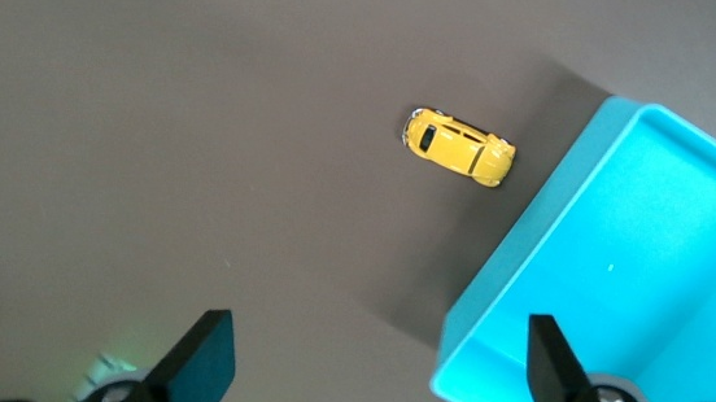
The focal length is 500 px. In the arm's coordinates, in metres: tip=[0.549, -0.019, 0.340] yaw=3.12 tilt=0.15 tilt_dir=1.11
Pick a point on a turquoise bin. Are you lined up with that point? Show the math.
Turquoise bin: at (676, 262)
Going straight down, the gripper lands at: (424, 122)
Error right in the picture ≈ 0.257 m
Error up in the picture ≈ -0.149 m
Picture right, in the arm's axes = (cos(yaw), sin(yaw)) = (cos(3.12), sin(3.12)) = (-1.000, 0.022)
Picture up, in the arm's axes = (-sin(yaw), cos(yaw)) = (-0.022, -1.000)
Move = error right × picture right + error up × picture up = 0.257 × (-1.000, 0.022) + (-0.149) × (-0.022, -1.000) = (-0.254, 0.155) m
Goal = tip + move = (0.549, -0.019) + (-0.254, 0.155) = (0.295, 0.136) m
Length of the move = √((-0.254)² + 0.155²) = 0.298 m
Lined up (within 0.02 m)? 0.298 ≥ 0.02, so no
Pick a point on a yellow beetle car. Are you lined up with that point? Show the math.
Yellow beetle car: at (439, 139)
Going straight down, the gripper lands at: (424, 122)
Error right in the picture ≈ 0.014 m
Error up in the picture ≈ -0.014 m
Picture right, in the arm's axes = (cos(yaw), sin(yaw)) = (cos(3.12), sin(3.12)) = (-1.000, 0.022)
Picture up, in the arm's axes = (-sin(yaw), cos(yaw)) = (-0.022, -1.000)
Move = error right × picture right + error up × picture up = 0.014 × (-1.000, 0.022) + (-0.014) × (-0.022, -1.000) = (-0.014, 0.014) m
Goal = tip + move = (0.549, -0.019) + (-0.014, 0.014) = (0.535, -0.005) m
Length of the move = √((-0.014)² + 0.014²) = 0.01980 m
Lined up (within 0.02 m)? 0.01980 < 0.02, so yes
